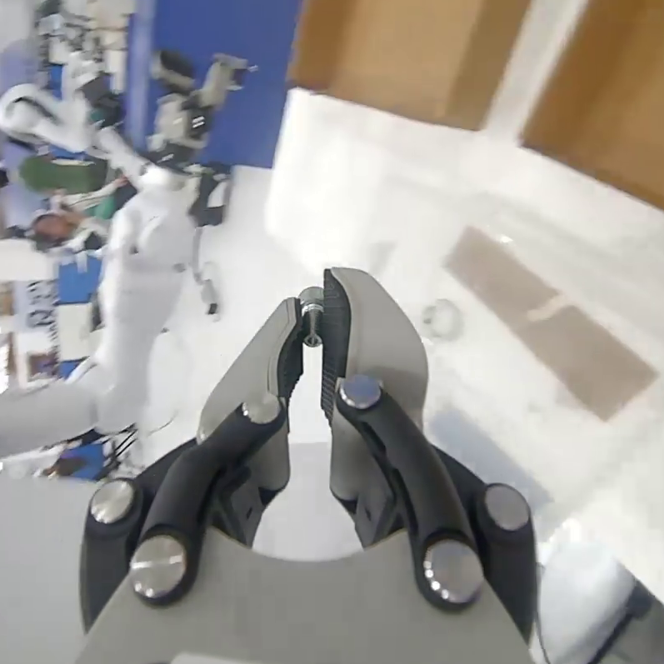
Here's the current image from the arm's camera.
**length the strip at pixel <546, 344> please
Round it.**
8 inches

